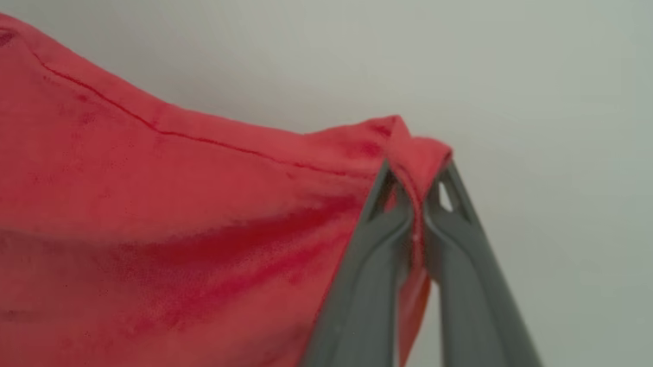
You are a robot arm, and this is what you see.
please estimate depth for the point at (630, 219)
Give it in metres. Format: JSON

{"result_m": 0.277}

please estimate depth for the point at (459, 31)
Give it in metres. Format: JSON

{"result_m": 0.271}

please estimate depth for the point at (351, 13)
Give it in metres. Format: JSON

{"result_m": 0.271}

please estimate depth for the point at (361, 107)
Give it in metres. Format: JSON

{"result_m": 0.298}

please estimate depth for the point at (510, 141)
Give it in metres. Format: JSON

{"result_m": 0.271}

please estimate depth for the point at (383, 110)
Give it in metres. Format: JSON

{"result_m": 0.292}

